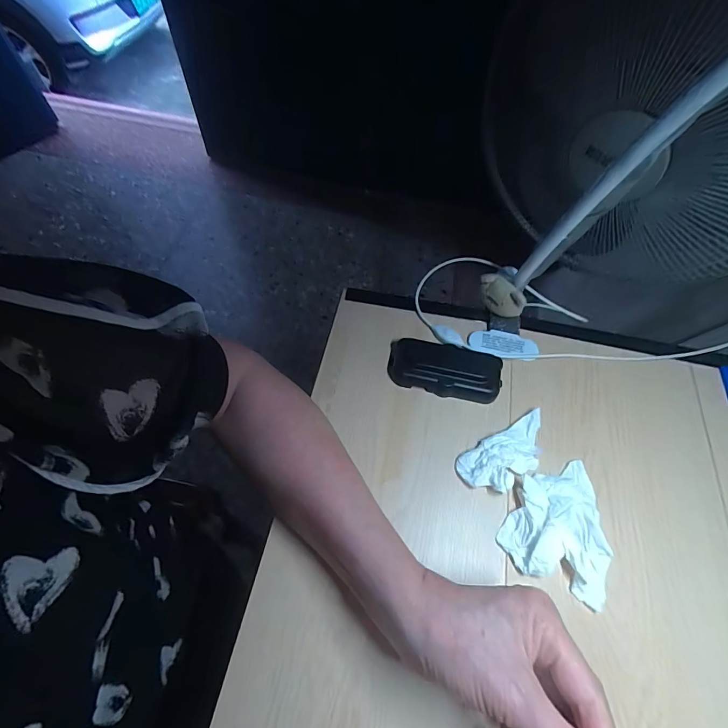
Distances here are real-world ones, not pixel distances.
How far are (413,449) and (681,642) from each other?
24.5 centimetres

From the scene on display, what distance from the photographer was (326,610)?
0.960ft

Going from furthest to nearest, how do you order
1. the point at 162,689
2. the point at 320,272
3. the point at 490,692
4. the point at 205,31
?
the point at 320,272 → the point at 205,31 → the point at 162,689 → the point at 490,692

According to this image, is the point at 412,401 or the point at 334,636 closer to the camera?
the point at 334,636

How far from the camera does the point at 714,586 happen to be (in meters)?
0.308

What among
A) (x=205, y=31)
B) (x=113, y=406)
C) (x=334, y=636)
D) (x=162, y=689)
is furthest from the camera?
(x=205, y=31)

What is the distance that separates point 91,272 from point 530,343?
1.302ft

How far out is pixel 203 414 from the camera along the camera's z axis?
0.298m

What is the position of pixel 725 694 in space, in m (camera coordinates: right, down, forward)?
(0.260, 0.238, 0.274)

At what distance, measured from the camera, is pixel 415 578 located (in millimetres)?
240

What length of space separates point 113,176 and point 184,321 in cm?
165.1

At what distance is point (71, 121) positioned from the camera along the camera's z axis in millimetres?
1623

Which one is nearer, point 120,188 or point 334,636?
point 334,636

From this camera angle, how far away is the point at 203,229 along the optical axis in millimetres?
1404

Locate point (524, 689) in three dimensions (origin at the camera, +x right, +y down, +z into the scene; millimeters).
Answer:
(85, 172, 201)

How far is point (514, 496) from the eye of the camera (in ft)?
1.090

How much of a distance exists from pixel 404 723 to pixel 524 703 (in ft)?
0.346

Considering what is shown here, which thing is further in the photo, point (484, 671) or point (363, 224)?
point (363, 224)

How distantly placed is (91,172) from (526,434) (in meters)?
1.849

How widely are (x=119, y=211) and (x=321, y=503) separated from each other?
5.368ft

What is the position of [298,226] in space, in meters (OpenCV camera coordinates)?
(-0.255, -0.531, 1.469)

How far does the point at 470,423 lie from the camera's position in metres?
0.366

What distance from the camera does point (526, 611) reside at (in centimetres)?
22.5
